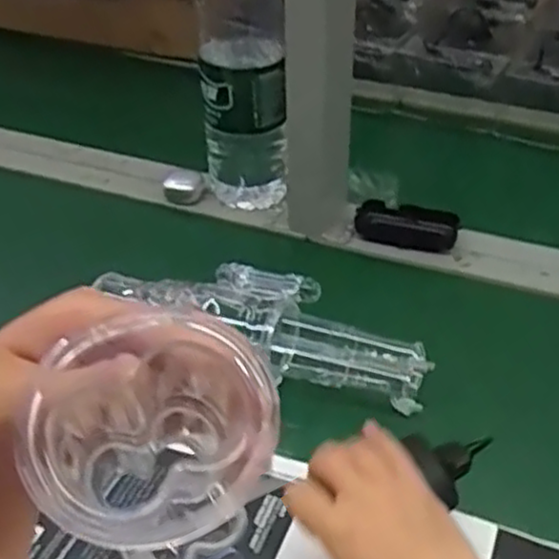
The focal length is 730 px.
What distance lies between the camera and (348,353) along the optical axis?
0.604m

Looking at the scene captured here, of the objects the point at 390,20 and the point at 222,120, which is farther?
the point at 390,20

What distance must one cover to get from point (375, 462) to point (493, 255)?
1.306ft

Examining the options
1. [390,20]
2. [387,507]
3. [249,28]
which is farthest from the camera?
[390,20]

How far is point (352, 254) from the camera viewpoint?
30.82 inches

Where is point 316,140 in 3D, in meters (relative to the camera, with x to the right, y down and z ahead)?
(0.039, -0.139, 0.769)

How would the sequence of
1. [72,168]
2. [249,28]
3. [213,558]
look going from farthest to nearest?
[72,168]
[249,28]
[213,558]

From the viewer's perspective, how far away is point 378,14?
1123 millimetres

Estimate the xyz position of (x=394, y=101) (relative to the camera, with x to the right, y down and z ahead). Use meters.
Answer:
(0.168, -0.252, 1.079)

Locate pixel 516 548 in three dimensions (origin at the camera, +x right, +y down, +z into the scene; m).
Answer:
(0.164, 0.186, 0.477)

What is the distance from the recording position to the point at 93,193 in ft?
3.092

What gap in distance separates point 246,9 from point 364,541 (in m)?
0.562

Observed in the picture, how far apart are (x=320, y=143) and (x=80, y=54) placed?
720mm

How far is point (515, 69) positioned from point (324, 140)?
0.366m

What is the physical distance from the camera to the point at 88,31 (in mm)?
1281

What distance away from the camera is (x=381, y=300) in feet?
2.500

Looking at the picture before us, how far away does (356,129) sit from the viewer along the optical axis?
1.098 m

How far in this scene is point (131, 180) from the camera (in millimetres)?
927

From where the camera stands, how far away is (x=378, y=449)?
42.5cm

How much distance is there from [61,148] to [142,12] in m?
0.342

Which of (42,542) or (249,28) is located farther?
(249,28)

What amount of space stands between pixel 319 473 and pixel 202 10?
20.12 inches

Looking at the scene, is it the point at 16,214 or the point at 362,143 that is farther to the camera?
the point at 362,143
